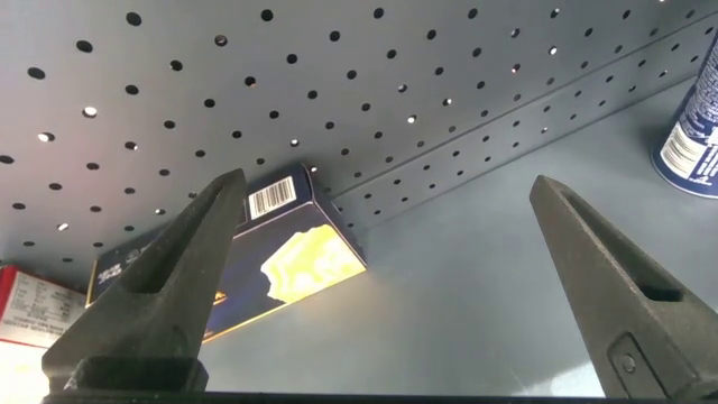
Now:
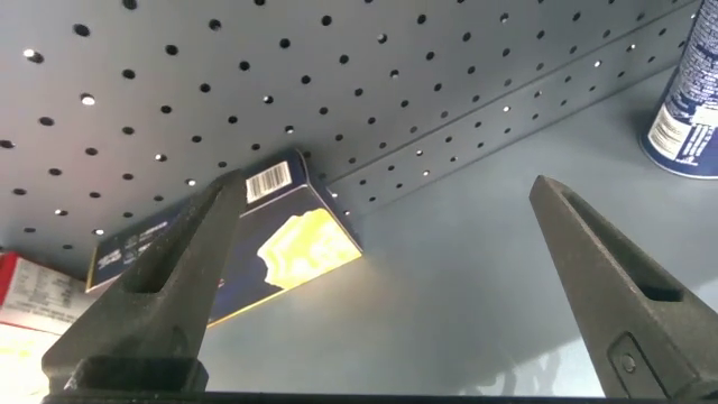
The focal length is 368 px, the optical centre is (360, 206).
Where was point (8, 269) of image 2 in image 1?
[7, 284]
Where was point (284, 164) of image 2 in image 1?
[289, 179]
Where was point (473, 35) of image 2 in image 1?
[484, 50]
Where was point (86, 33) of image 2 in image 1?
[90, 49]
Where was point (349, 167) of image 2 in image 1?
[354, 181]
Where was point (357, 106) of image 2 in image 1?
[364, 120]
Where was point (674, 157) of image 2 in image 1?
[688, 176]
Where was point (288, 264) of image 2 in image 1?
[291, 279]
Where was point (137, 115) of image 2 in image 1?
[140, 130]
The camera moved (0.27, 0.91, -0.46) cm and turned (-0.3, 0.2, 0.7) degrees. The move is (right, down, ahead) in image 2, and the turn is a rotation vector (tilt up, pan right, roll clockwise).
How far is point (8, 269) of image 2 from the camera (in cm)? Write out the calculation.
Match in image 1: (7, 284)
Lens distortion: small
With the camera's turn undone = (7, 284) rotated by (0.3, -0.2, -0.7) degrees = (6, 287)
Parallax in y = 287 − 269 = 18 px
Pixels from centre = 287 − 206 = 81 px
Depth = (focal length × move down − pixels from centre × move ahead) ÷ parallax = (368 × 0.91 − 81 × (-0.46)) ÷ 18 = (334.88 − (-37.26)) ÷ 18 = 372.14 ÷ 18 = 20.7 cm
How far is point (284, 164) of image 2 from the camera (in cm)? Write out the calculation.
Match in image 1: (289, 179)
Lens distortion: small
With the camera's turn undone = (289, 179) rotated by (0.3, -0.2, -0.7) degrees = (287, 178)
Parallax in y = 178 − 164 = 14 px
Pixels from centre = 178 − 206 = -28 px
Depth = (focal length × move down − pixels from centre × move ahead) ÷ parallax = (368 × 0.91 − (-28) × (-0.46)) ÷ 14 = (334.88 − 12.88) ÷ 14 = 322 ÷ 14 = 23.0 cm
